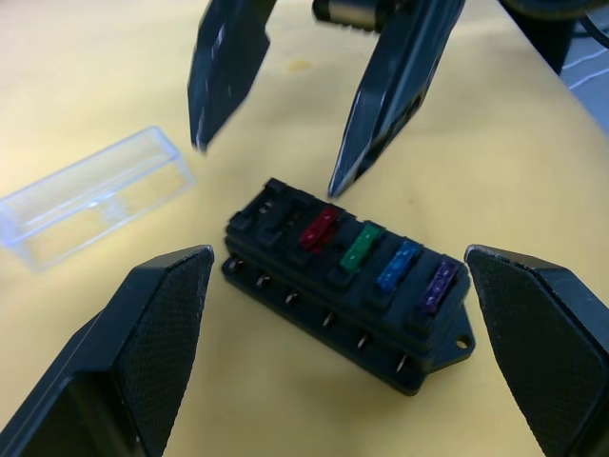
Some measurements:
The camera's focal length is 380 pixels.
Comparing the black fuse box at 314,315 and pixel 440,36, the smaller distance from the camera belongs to pixel 440,36.
